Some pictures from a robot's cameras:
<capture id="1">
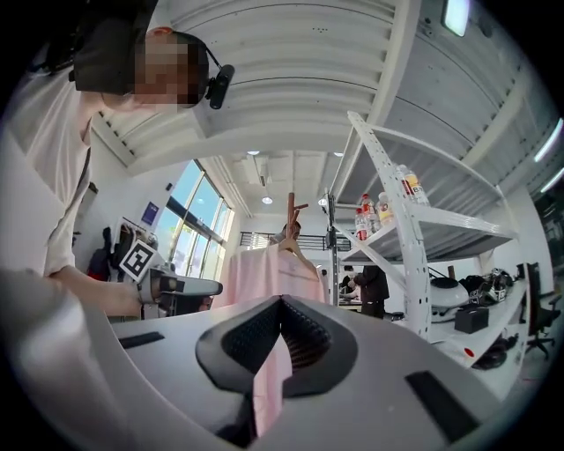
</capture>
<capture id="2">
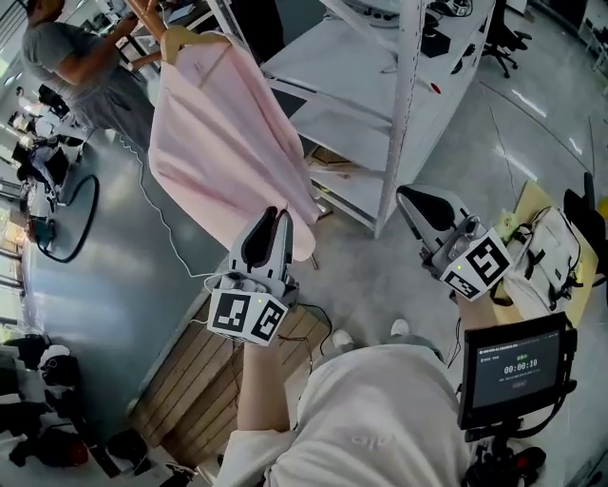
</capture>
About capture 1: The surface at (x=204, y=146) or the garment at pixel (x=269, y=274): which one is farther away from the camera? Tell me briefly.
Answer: The surface at (x=204, y=146), by depth.
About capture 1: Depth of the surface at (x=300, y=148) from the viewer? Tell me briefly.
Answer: Roughly 139 cm.
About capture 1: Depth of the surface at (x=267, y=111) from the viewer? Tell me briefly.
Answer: Close to 125 cm.
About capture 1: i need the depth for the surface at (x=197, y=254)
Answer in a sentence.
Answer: That's 390 cm.
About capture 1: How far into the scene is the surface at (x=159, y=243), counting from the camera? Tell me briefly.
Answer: Maybe 259 cm.
